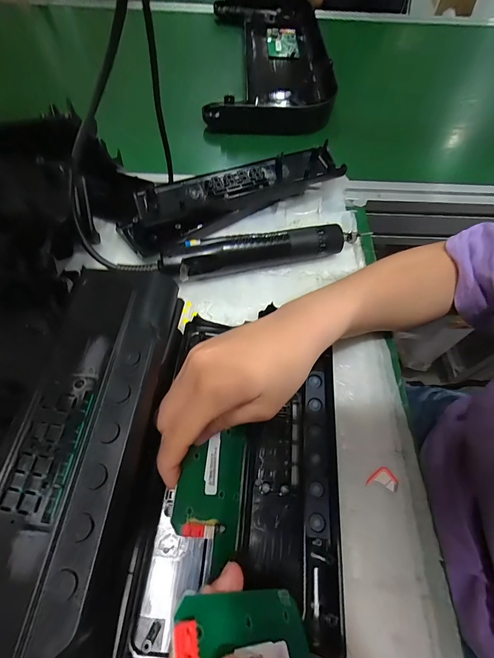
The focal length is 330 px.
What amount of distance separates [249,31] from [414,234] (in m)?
0.564

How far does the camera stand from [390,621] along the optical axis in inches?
8.62

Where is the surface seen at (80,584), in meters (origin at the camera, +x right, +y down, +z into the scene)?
(-0.073, 0.111, 0.142)

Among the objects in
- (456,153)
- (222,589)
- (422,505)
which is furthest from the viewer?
(456,153)

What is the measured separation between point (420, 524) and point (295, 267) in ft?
0.845

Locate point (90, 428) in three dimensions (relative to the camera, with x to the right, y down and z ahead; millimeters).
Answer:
(-84, 53, 176)

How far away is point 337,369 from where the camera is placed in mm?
304

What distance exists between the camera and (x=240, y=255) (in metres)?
0.342

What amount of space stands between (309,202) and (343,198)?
0.053 metres

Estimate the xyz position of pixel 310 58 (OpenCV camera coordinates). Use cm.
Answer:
(11.6, -49.6, 60.0)

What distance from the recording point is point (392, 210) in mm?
451

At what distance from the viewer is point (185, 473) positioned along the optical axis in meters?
0.222

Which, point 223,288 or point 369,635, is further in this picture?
point 223,288

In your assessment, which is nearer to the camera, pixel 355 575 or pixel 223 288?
pixel 355 575

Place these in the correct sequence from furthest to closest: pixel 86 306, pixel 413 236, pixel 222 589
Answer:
pixel 413 236
pixel 86 306
pixel 222 589

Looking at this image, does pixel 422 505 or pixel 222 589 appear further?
pixel 422 505

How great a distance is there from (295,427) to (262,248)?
0.599 feet

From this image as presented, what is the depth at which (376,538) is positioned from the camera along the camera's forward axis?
24.0 centimetres

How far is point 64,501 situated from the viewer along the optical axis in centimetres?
15.9

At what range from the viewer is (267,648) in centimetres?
15.9

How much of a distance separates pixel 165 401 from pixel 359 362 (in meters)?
0.188

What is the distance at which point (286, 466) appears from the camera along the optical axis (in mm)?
261

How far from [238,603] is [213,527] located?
2.23 inches
